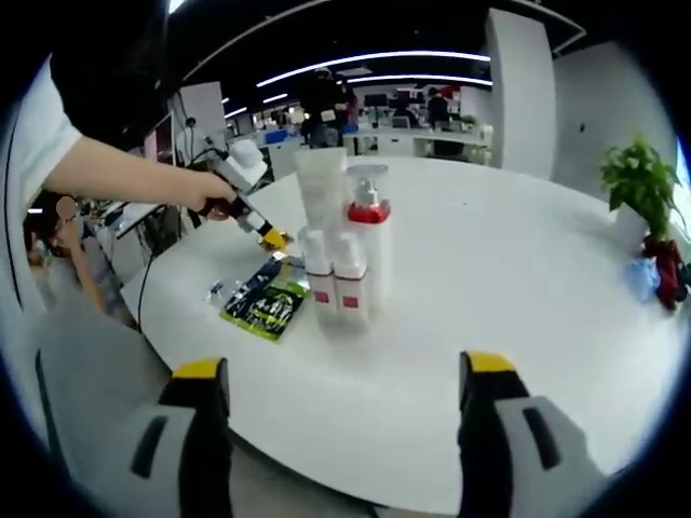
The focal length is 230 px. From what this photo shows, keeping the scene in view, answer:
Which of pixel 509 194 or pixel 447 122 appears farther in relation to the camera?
pixel 447 122

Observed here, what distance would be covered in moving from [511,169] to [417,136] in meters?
1.154

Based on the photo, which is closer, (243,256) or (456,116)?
(243,256)

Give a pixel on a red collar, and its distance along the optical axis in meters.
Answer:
(369, 214), 0.205 meters

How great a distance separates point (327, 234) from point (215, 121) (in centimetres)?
492.7

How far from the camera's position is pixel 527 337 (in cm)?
19.3

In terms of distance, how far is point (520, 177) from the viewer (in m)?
0.727

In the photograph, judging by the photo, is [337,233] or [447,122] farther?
[447,122]

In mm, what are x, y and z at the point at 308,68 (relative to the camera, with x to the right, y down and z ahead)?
(-718, -3869, 3384)

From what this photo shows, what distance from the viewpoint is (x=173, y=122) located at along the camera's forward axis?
431mm

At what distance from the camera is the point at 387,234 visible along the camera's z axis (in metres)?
0.221

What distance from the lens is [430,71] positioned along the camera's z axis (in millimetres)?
3580

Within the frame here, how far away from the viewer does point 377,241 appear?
8.47 inches

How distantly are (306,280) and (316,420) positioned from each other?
0.664 ft

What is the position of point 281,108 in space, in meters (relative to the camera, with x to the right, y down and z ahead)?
(-1.353, -3.254, 4.025)

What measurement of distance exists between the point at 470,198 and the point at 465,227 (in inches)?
7.42

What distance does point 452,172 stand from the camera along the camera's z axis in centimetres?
76.6

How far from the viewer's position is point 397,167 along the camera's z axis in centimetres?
84.4

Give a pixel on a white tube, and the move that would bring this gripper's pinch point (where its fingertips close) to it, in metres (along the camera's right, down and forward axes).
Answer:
[322, 189], offset (-0.032, -0.123, 0.088)

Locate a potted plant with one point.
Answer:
[637, 183]
